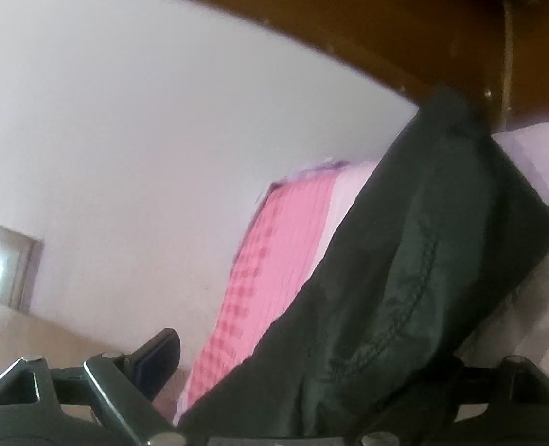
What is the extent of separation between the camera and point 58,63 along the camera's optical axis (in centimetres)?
46.3

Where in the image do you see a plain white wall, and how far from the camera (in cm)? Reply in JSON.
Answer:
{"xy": [132, 94], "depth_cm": 50.4}

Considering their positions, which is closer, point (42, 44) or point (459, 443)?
point (459, 443)

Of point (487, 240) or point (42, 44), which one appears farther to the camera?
point (42, 44)

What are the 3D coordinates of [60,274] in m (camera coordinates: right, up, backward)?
(-0.344, -0.077, -0.507)

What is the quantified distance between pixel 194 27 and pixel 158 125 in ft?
0.56

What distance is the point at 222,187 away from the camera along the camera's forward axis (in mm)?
555

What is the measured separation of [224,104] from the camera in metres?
0.54

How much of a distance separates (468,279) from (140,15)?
1.936ft

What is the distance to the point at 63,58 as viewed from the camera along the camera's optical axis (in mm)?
464

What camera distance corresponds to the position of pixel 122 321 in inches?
21.05

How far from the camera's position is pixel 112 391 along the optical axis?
7.1 cm

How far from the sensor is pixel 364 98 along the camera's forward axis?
0.60 metres

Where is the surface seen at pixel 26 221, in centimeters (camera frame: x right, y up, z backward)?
(-39.7, 1.0, -48.6)

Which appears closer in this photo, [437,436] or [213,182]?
[437,436]

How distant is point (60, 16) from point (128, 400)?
0.62 m

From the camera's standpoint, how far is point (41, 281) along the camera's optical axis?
0.50 m

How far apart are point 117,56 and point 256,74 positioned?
0.733 feet

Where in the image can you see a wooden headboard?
[425, 22]
